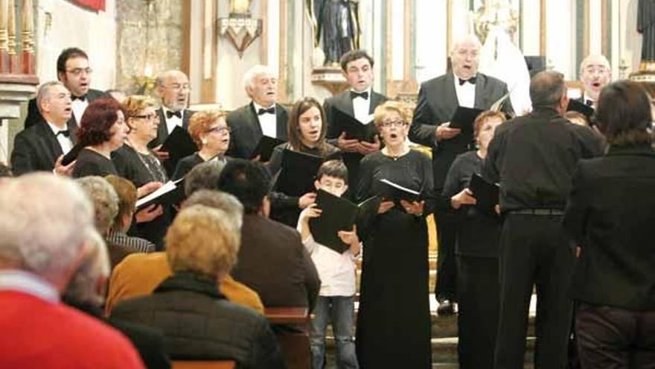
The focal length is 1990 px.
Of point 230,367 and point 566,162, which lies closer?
point 230,367

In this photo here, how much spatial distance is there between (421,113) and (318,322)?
2093 millimetres

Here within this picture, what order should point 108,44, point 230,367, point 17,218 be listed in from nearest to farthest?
point 17,218, point 230,367, point 108,44

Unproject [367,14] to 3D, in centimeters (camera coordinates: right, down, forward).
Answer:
(38, -163, 1909)

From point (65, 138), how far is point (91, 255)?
6.28 m

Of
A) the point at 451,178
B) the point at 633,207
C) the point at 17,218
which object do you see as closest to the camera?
the point at 17,218

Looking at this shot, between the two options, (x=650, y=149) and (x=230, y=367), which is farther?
(x=650, y=149)

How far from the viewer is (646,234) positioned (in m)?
6.99

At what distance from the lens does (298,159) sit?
9544mm

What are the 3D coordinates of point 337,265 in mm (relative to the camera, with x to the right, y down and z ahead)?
(49, 389, 9632)

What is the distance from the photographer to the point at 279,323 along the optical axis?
22.0 ft

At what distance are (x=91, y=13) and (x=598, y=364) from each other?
1008cm

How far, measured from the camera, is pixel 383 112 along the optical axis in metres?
10.0

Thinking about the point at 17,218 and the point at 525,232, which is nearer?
the point at 17,218

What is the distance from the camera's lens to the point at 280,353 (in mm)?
5446

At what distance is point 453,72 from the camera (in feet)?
38.0

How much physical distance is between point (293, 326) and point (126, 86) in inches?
428

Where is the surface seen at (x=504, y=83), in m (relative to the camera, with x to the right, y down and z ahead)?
(1.04, -0.60, 11.71)

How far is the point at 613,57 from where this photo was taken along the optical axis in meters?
19.3

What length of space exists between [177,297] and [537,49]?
14.4 meters

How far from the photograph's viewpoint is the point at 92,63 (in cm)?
1644

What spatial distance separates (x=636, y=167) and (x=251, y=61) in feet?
38.8

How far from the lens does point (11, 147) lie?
11.8 metres
